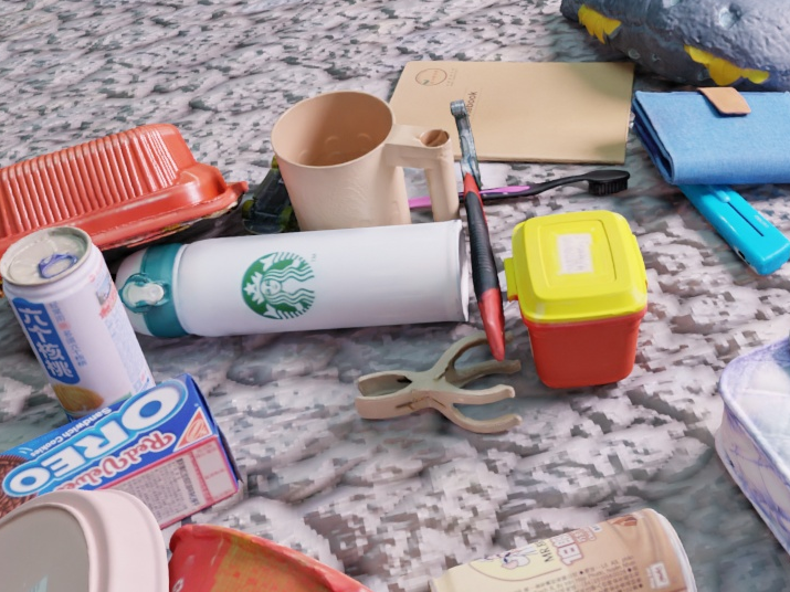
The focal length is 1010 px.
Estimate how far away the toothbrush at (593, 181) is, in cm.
76.2
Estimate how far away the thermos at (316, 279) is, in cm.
66.0
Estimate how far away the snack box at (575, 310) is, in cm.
61.3
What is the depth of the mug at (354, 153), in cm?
70.0
